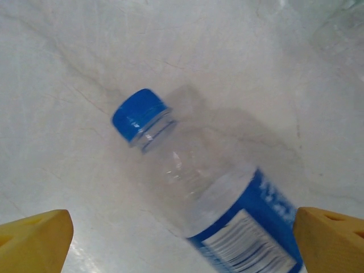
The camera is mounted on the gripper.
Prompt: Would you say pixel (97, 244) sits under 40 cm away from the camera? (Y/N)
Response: Y

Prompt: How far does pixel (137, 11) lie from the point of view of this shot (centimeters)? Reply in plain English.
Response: Around 16.1 cm.

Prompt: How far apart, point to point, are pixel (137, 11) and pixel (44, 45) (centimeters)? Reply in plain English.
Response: That's roughly 7.1 cm.

